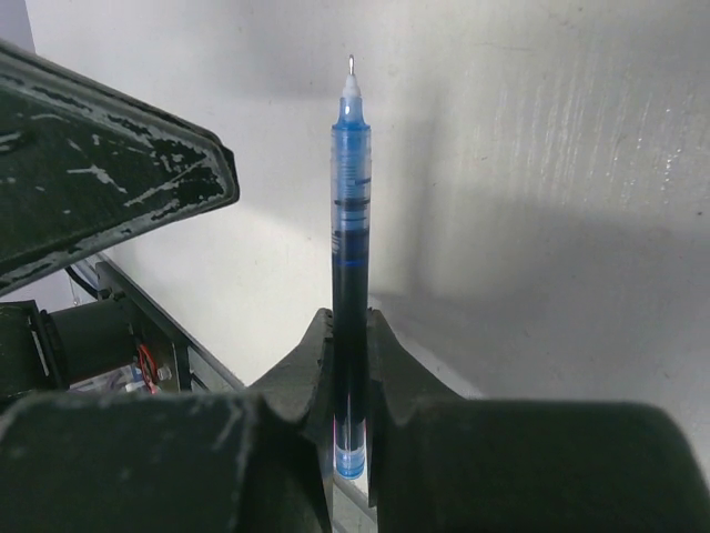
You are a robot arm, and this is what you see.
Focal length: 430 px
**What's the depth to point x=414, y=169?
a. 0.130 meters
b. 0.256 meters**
a

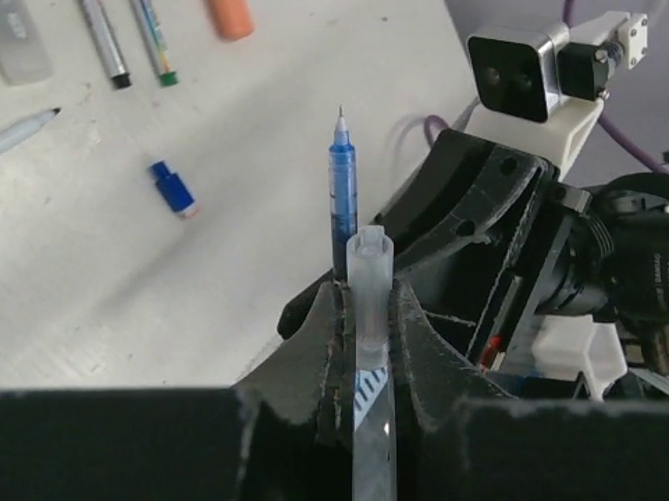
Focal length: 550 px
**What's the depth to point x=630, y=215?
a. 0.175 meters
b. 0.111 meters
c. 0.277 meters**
c

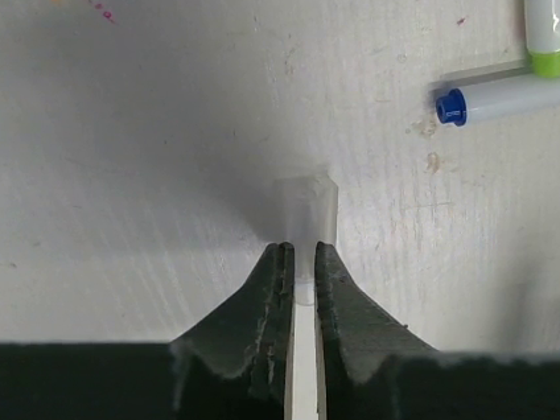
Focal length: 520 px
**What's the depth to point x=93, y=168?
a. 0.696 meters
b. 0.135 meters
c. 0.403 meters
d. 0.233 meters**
b

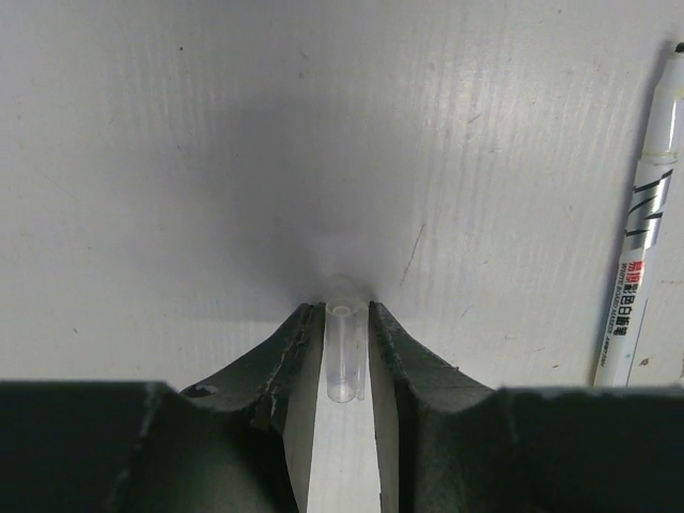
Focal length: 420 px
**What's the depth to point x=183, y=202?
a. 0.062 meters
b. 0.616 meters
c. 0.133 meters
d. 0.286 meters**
c

